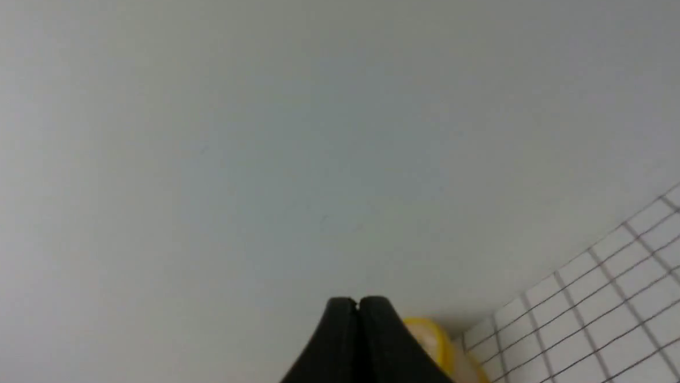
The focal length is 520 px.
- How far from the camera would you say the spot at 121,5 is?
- 43.4 cm.
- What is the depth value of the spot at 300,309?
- 61.2 cm.
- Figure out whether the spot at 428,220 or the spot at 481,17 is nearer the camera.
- The spot at 481,17.
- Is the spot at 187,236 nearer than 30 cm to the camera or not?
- No.
